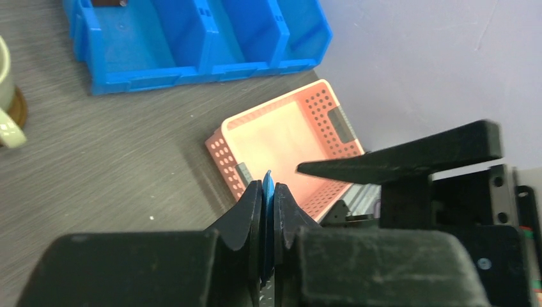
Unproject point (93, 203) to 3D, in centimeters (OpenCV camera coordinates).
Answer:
(-22.0, 6.2, 34.0)

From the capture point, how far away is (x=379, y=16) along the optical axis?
591 millimetres

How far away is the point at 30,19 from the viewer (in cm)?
35.0

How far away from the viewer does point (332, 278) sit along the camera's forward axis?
0.032m

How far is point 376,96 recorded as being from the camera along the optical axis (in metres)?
0.680

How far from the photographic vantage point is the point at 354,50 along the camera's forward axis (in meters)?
0.658

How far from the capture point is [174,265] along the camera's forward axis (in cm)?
3.2

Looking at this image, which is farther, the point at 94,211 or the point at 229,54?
the point at 229,54

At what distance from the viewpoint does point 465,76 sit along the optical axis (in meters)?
0.551

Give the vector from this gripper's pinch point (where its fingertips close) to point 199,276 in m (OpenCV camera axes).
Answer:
(-0.006, -0.003, -0.115)

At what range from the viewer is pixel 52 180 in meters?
0.322

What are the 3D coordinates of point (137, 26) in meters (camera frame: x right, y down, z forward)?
(-0.211, -0.202, 0.434)

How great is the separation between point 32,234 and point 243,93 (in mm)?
378

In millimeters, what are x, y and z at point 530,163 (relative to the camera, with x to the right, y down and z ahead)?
(526, 19, 555)

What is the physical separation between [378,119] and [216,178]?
0.459 meters

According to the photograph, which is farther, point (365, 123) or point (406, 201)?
point (365, 123)

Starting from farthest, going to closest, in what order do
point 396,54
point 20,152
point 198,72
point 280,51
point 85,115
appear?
1. point 396,54
2. point 280,51
3. point 198,72
4. point 85,115
5. point 20,152

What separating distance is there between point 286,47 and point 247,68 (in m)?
0.210

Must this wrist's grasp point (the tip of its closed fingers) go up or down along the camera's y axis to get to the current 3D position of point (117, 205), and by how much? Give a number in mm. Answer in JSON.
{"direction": "down", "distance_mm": 48}

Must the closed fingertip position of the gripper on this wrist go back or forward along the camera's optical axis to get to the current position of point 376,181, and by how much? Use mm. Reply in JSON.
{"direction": "forward", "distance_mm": 55}

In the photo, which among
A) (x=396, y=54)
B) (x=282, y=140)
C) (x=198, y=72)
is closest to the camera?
(x=198, y=72)

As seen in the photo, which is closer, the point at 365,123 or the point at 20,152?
the point at 20,152

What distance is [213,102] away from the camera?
0.489 meters

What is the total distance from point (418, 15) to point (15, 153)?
692mm

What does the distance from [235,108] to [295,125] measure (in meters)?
0.149

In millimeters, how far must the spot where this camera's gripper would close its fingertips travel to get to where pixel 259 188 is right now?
18
